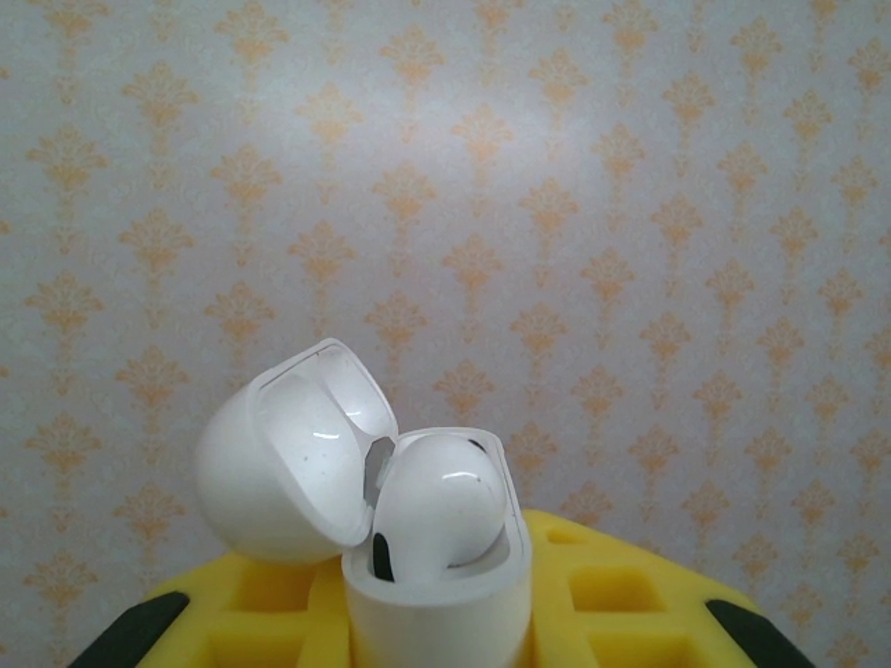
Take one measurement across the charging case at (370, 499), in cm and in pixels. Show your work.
Real span ≈ 4.3 cm
Endpoints: (246, 386), (524, 639)
Apparent span = √((524 - 246)² + (639 - 386)²) = 376 px
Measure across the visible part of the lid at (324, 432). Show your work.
Real span ≈ 2.5 cm
Endpoints: (283, 364), (372, 510)
Apparent span = √((372 - 283)² + (510 - 364)²) = 171 px
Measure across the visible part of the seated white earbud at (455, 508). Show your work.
Real span ≈ 1.6 cm
Endpoints: (376, 508), (506, 508)
Apparent span = 506 - 376 = 130 px
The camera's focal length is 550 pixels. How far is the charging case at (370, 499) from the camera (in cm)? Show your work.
Depth = focal length × real span / apparent span = 550 × 4.3 / 376 = 6.3 cm
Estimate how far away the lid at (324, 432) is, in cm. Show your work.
Depth = focal length × real span / apparent span = 550 × 2.5 / 171 = 8.0 cm
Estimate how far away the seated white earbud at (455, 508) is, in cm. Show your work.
Depth = focal length × real span / apparent span = 550 × 1.6 / 130 = 6.8 cm
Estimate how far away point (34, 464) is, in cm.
47.6
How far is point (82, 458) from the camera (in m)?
0.48
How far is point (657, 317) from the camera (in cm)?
57.4
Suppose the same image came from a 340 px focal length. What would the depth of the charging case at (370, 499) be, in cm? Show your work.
Depth = focal length × real span / apparent span = 340 × 4.3 / 376 = 3.9 cm
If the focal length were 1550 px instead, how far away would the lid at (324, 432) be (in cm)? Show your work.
Depth = focal length × real span / apparent span = 1550 × 2.5 / 171 = 22.7 cm
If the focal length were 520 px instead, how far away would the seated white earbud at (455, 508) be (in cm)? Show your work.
Depth = focal length × real span / apparent span = 520 × 1.6 / 130 = 6.4 cm
